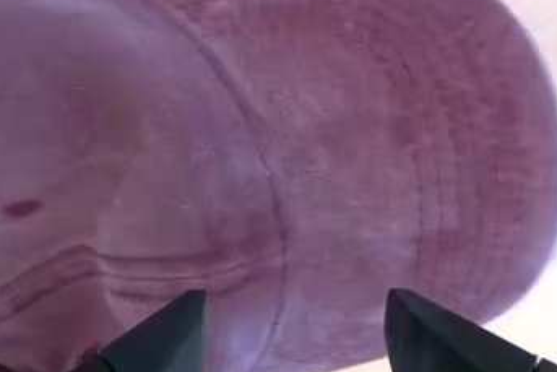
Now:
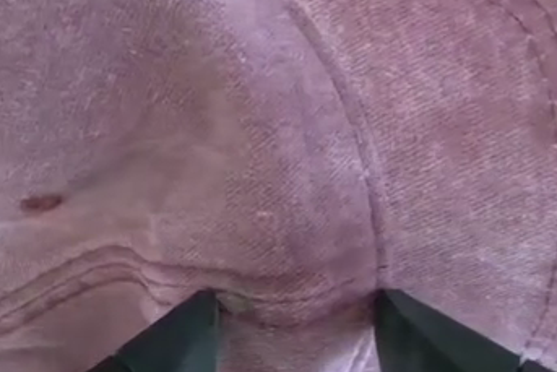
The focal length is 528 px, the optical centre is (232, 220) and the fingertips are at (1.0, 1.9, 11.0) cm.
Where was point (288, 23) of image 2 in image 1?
[200, 61]
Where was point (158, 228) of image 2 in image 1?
[107, 225]
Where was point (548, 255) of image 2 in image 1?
[413, 231]
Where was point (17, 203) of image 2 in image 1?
[1, 210]
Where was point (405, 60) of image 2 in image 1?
[293, 85]
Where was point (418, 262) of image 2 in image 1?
[315, 243]
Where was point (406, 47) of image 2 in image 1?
[294, 76]
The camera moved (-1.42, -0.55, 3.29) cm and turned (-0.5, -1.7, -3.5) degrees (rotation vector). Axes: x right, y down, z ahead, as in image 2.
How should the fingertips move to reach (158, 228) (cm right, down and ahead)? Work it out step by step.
Same point in image 1: (107, 225)
Lens distortion: small
With the camera's turn undone = (107, 225) rotated by (0.5, 1.7, 3.5) degrees = (123, 213)
Shift in x = 123 - 158 = -35 px
Pixels from centre = 123 - 232 = -109 px
Depth = (focal length * move right - pixels from centre * move ahead) / shift = (528 * (-1.42) - (-109) * 3.29) / (-35) = (-749.76 - (-358.61)) / (-35) = -391.15 / (-35) = 11.2 cm
Right of the camera = (x - centre x) * depth / focal length = (158 - 232) * 11.2 / 528 = -1.6 cm
Down from the camera = (y - centre y) * depth / focal length = (228 - 220) * 11.2 / 528 = 0.2 cm
Offset = (right, down, depth) - fingertips = (-1.6, 0.2, 11.2) - (1.0, 1.9, 11.0) = (-2.6, -1.7, 0.2) cm
Would closing now pinch that exact spot? maybe
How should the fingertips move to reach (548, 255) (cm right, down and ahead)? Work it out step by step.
Same point in image 1: (413, 231)
Lens distortion: small
With the camera's turn undone = (413, 231) rotated by (0.5, 1.7, 3.5) degrees = (430, 238)
Shift in x = 430 - 548 = -118 px
Pixels from centre = 430 - 232 = 198 px
Depth = (focal length * move right - pixels from centre * move ahead) / shift = (528 * (-1.42) - 198 * 3.29) / (-118) = (-749.76 - 651.42) / (-118) = -1401.18 / (-118) = 11.9 cm
Right of the camera = (x - centre x) * depth / focal length = (548 - 232) * 11.9 / 528 = 7.1 cm
Down from the camera = (y - centre y) * depth / focal length = (255 - 220) * 11.9 / 528 = 0.8 cm
Offset = (right, down, depth) - fingertips = (7.1, 0.8, 11.9) - (1.0, 1.9, 11.0) = (6.1, -1.1, 0.9) cm
Would closing now pinch that exact spot? no
